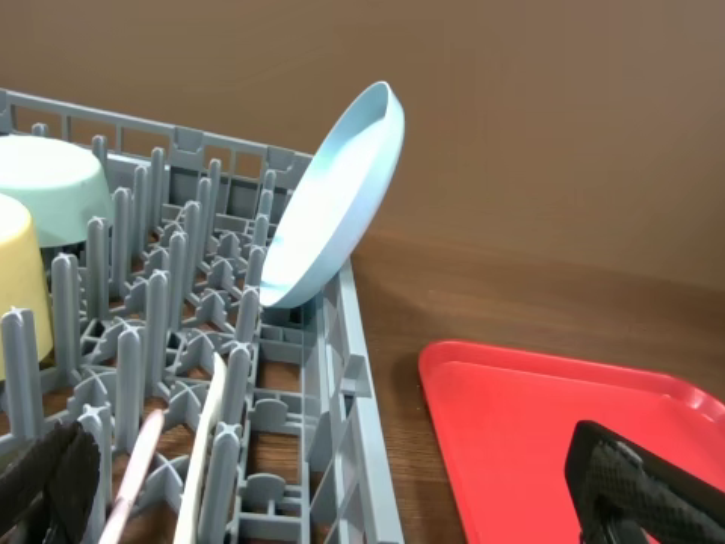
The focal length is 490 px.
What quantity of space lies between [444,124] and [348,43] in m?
0.147

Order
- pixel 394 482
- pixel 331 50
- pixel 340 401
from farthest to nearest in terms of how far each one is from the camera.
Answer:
pixel 331 50, pixel 394 482, pixel 340 401

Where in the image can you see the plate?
(340, 197)

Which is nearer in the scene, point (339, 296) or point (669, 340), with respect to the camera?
point (339, 296)

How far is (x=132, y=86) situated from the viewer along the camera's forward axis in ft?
1.717

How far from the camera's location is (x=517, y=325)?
1.713 feet

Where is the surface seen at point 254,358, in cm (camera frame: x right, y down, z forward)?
(-7.8, 6.2, 34.8)

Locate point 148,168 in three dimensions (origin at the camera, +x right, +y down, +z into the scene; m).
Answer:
(-0.182, -0.088, 0.407)

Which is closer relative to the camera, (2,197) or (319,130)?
(2,197)

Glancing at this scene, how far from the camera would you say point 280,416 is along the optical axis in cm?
29.9

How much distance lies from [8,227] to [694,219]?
31.31 inches

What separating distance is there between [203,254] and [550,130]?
44.7cm

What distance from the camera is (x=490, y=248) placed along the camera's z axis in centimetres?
68.4

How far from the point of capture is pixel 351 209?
11.07 inches

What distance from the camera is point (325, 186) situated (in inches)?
16.52

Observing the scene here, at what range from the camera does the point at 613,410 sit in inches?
16.98

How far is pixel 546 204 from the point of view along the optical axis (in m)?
0.662

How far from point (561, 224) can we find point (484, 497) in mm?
463
